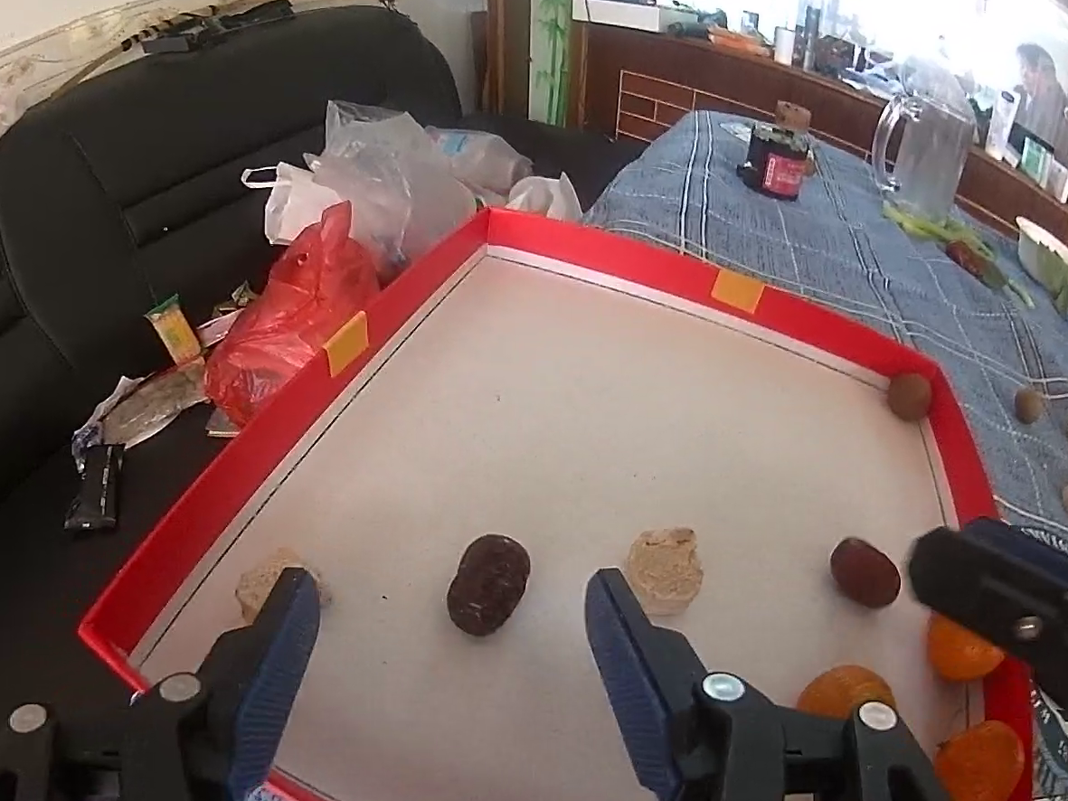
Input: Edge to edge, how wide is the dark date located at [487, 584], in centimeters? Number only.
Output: 1.7
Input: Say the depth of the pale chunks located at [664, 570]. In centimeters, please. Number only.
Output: 13.7
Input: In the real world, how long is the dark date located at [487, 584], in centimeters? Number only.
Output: 2.6
